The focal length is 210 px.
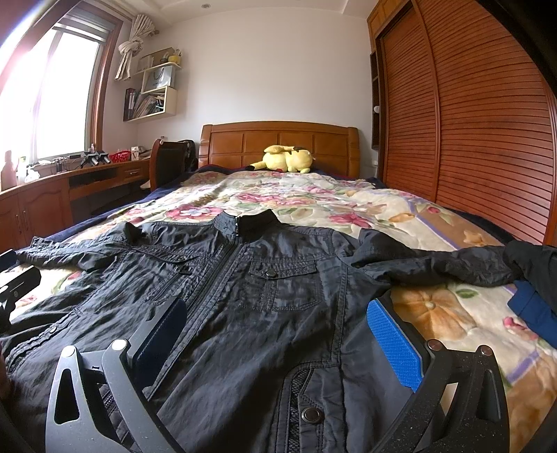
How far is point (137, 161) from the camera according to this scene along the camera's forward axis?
1401mm

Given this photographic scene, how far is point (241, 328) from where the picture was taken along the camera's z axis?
0.184 meters

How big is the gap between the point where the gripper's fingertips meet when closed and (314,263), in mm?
178

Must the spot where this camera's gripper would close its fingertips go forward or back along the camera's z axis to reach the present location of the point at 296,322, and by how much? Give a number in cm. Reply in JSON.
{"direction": "forward", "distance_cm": 5.8}

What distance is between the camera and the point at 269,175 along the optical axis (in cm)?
144.4

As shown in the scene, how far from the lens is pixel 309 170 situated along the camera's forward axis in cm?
156.6

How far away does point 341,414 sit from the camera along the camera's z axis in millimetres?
99

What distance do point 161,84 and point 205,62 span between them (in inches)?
18.69

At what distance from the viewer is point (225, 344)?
0.164 m

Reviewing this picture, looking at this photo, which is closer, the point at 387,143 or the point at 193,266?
the point at 193,266

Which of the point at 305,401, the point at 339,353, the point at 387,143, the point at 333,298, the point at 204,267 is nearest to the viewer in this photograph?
the point at 305,401

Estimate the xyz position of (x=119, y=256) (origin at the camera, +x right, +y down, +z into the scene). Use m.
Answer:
(-0.281, 0.035, 0.306)

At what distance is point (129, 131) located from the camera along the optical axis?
1.595m

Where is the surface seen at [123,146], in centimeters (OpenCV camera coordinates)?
(-151.9, -88.0, 156.6)

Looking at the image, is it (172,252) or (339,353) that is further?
(172,252)

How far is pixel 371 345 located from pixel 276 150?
5.160ft

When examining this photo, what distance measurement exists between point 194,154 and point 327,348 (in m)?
1.928

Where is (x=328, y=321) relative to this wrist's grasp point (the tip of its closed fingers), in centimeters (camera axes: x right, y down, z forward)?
(4.4, 4.1, 5.5)

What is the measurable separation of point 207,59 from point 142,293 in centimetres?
224.4

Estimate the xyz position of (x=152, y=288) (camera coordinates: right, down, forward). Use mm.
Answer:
(-168, 68, 247)

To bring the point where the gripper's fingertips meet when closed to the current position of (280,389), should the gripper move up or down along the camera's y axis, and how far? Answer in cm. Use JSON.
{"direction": "down", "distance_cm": 6.7}

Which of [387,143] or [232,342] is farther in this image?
[387,143]

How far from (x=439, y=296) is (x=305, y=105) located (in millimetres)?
1900

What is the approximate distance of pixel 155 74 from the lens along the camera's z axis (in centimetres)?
136.4

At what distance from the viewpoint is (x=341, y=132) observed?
5.564 feet

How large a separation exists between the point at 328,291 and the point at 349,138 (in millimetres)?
1829

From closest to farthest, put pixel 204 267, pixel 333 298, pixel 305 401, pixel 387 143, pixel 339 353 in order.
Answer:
1. pixel 305 401
2. pixel 339 353
3. pixel 333 298
4. pixel 204 267
5. pixel 387 143
